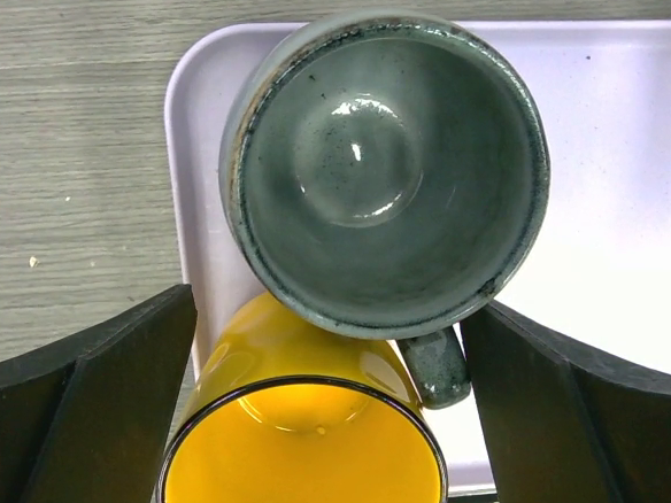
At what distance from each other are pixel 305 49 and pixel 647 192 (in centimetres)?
18.9

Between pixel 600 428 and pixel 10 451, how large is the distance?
8.9 cm

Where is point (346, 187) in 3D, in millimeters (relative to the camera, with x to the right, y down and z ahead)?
(4, -23, 162)

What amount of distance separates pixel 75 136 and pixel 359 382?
15.6cm

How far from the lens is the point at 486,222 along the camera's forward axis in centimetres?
12.5

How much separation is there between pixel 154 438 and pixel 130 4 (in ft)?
0.52

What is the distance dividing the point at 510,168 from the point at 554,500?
0.08m

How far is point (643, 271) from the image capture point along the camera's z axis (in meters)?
0.22

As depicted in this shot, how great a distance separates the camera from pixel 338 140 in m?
0.16

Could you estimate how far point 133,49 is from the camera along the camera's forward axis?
0.18 meters

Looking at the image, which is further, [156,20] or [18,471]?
[156,20]

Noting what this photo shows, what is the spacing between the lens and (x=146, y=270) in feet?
0.67

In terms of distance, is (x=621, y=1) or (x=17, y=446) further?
(x=621, y=1)

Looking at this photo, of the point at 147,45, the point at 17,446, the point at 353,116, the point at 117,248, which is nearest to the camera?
the point at 17,446

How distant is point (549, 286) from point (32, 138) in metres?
0.24

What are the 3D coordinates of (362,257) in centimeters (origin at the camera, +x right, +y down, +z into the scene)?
(0.9, 0.2, 14.3)

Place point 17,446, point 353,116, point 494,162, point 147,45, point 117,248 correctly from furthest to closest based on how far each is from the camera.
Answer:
point 117,248 → point 147,45 → point 353,116 → point 494,162 → point 17,446

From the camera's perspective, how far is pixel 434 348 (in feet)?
0.41

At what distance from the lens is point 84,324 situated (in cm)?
20.8

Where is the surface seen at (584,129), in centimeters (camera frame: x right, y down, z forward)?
(10.9, -5.4, 19.7)

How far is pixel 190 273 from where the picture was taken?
0.661ft

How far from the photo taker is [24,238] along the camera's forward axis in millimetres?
195
